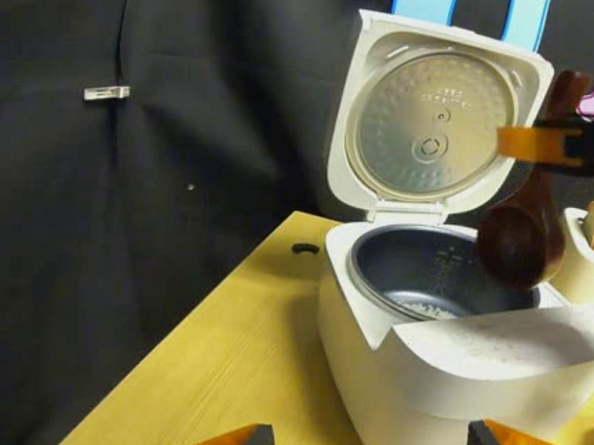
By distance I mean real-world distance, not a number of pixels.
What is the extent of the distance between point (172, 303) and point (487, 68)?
33.42 inches

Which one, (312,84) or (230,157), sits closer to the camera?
(312,84)

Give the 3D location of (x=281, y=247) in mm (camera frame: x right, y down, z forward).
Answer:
(-26, 46, 725)

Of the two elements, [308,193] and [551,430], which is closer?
[551,430]

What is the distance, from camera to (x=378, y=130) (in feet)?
1.464

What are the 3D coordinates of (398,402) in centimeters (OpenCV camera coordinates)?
(6.9, 14.6, 28.3)

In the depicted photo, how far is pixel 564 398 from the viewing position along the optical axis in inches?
10.72

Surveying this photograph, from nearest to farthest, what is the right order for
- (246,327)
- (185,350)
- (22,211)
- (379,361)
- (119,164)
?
(379,361)
(185,350)
(246,327)
(22,211)
(119,164)

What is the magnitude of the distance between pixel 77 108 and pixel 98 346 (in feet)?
1.937

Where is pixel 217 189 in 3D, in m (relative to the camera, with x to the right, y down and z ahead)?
(-0.167, -0.077, 0.903)

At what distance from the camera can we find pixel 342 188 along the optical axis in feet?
1.563

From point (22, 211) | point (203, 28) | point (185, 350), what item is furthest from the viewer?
point (203, 28)

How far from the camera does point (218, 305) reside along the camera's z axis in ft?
1.832

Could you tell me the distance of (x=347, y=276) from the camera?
0.404 metres

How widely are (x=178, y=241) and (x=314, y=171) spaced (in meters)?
0.351

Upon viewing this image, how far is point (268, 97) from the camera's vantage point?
803 mm

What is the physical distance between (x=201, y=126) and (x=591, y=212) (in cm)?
71.7

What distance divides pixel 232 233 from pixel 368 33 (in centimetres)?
64.5

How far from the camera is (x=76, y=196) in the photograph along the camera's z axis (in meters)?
0.787

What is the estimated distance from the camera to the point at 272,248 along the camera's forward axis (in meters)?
0.717

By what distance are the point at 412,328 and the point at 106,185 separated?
0.771 meters

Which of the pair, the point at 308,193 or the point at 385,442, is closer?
the point at 385,442

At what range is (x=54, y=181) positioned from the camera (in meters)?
0.727
